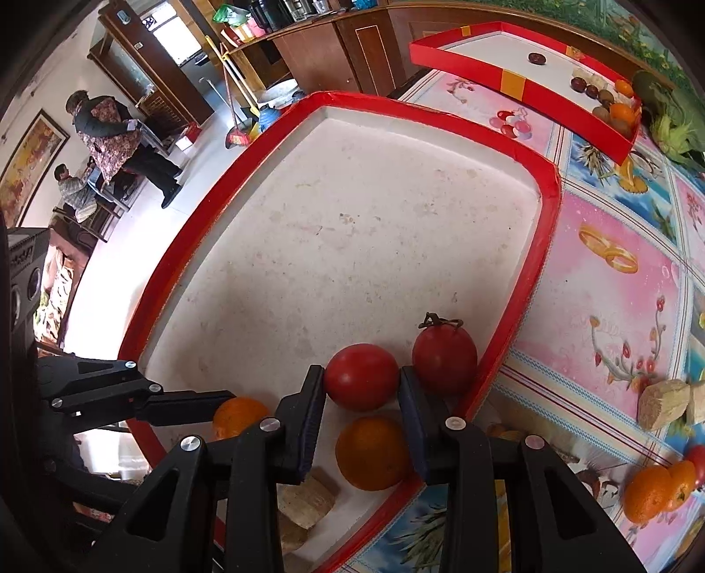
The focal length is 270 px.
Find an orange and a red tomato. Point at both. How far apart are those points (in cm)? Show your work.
Orange: at (238, 417), depth ≈ 11.3 cm
Red tomato: at (361, 376), depth ≈ 10.4 cm
Gap in the image plane ≈ 6.5 cm
Depth gap = 11.3 − 10.4 = 0.9 cm
Total distance = √(gap in the image plane² + depth gap²) = √(6.5² + 0.9²) = 6.6 cm
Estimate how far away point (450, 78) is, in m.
0.202
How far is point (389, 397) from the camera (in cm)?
10.9
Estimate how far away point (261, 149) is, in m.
0.176
